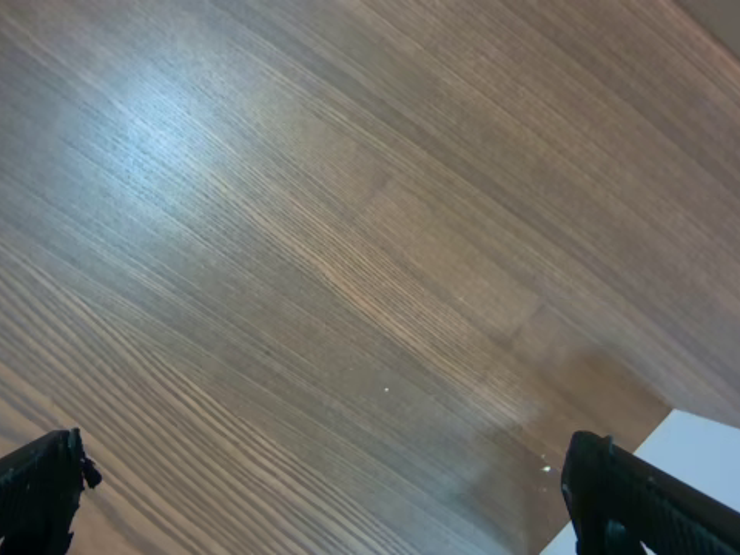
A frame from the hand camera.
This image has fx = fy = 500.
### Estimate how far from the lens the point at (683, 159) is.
0.461 m

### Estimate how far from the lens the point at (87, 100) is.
0.355 m

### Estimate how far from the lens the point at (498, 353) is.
0.422 m

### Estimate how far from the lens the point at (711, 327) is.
0.465 m

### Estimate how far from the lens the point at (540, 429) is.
0.430 m

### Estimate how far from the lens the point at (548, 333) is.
0.432 m

